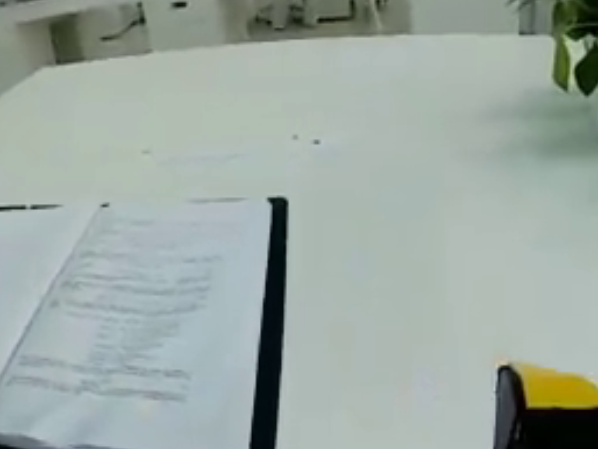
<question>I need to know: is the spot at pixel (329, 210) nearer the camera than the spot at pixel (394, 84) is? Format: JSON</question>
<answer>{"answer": true}</answer>
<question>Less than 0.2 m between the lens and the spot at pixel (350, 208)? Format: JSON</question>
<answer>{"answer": false}</answer>
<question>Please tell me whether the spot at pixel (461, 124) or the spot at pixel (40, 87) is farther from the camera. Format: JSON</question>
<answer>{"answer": "spot at pixel (40, 87)"}</answer>
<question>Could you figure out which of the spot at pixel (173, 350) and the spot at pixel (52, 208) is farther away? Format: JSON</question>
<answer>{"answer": "spot at pixel (52, 208)"}</answer>
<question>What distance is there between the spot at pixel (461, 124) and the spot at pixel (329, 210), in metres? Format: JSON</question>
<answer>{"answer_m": 0.286}</answer>
